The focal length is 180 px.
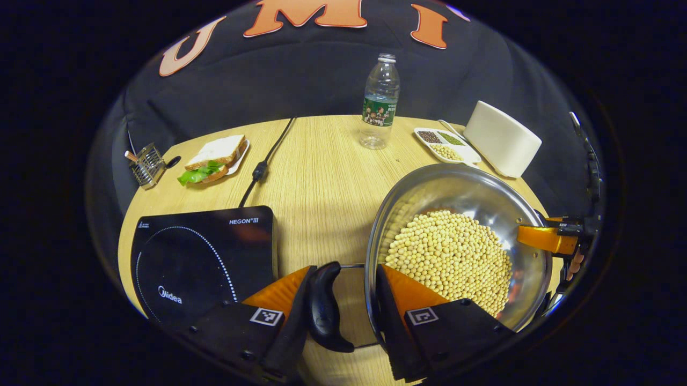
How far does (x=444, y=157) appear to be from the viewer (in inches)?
10.28

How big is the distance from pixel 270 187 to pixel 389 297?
0.681 feet

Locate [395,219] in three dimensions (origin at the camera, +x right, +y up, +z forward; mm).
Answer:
(53, -28, 166)

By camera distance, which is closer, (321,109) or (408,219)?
(408,219)

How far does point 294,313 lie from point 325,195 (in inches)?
6.56

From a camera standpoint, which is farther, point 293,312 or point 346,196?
point 346,196

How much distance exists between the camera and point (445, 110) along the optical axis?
0.427 metres

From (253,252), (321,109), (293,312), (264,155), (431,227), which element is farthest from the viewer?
(321,109)

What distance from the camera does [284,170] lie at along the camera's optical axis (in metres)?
0.246

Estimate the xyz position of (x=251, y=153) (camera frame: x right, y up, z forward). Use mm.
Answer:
(-171, 88, 276)

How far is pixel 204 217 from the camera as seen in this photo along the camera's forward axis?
132 millimetres

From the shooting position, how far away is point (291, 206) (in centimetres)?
20.3

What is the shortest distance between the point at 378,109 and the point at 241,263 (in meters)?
0.284

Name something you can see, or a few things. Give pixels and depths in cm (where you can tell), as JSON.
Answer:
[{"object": "induction cooktop", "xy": [198, 258]}, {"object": "steel pot", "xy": [456, 236], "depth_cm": 16.8}]

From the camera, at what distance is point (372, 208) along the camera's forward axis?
8.16 inches

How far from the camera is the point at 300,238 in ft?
0.572

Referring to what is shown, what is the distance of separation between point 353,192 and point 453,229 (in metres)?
0.142

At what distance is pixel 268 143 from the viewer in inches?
11.76
